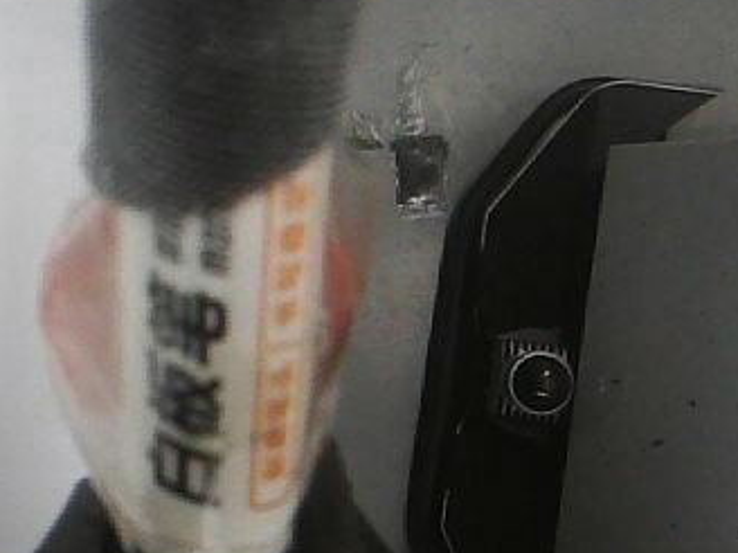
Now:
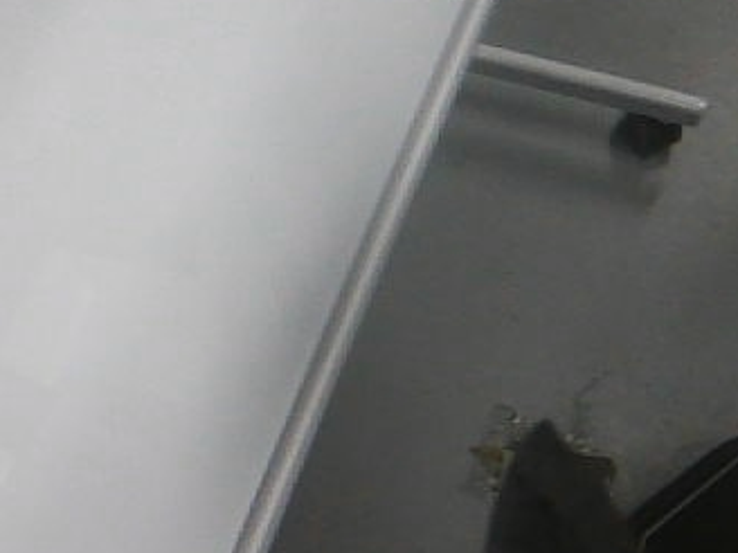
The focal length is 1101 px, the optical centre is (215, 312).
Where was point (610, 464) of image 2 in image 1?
[442, 141]
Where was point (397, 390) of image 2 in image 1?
hidden
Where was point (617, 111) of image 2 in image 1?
out of view
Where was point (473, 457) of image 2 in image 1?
hidden
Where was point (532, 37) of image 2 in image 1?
out of view
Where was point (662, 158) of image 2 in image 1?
out of view
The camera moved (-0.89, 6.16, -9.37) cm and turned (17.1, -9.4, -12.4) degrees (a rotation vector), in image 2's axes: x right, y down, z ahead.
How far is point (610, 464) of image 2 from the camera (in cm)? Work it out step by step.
In image 1: (442, 141)
Lens distortion: small
Without the rotation = (442, 141) rotated by (-17.1, 9.4, 12.4) degrees = (638, 547)
Disparity in y = 547 - 464 = 83 px
Pixels from centre = 547 - 312 = 235 px
Depth = (focal length · move down - pixels from centre · move ahead) / disparity = (1101 · 6.16 - 235 · (-9.37)) / 83 = (6782.16 - (-2201.95)) / 83 = 8984.11 / 83 = 108.2 cm
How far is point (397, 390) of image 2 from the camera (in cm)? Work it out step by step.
In image 1: hidden, so can't triangulate
Depth by eye ≈ 114.8 cm
